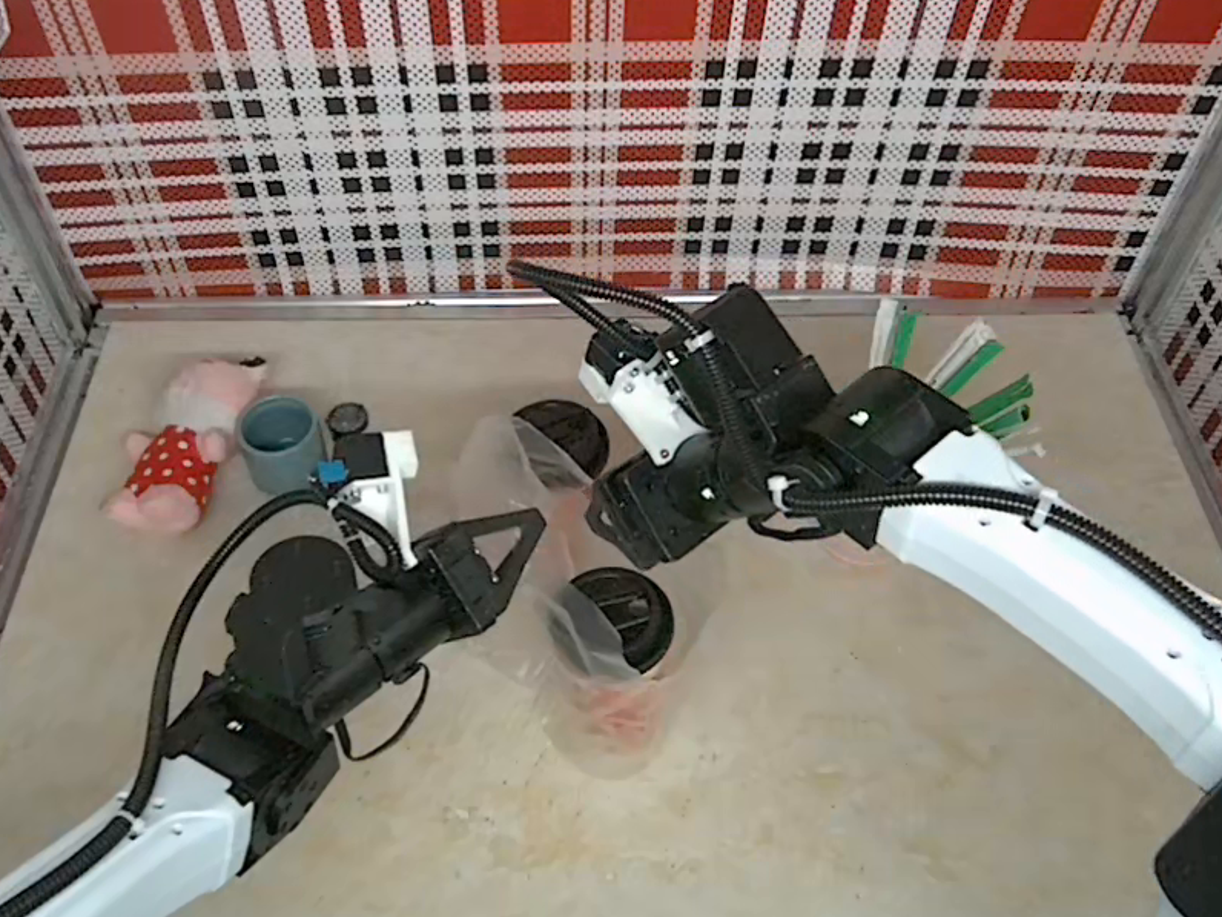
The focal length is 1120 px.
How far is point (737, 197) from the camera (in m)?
1.200
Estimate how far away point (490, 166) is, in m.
1.160
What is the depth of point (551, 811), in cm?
89.3
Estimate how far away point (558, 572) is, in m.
0.824
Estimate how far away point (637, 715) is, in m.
0.823
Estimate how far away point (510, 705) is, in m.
0.936
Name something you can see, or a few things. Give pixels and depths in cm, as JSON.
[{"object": "teal ceramic cup", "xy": [275, 427], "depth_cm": 105.7}, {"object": "pink plush pig toy", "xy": [169, 483], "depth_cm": 100.9}]
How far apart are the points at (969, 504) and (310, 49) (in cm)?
76.7
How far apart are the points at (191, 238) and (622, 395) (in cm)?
68.9
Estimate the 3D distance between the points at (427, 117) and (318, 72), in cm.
11.1
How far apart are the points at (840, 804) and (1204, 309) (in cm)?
67.7
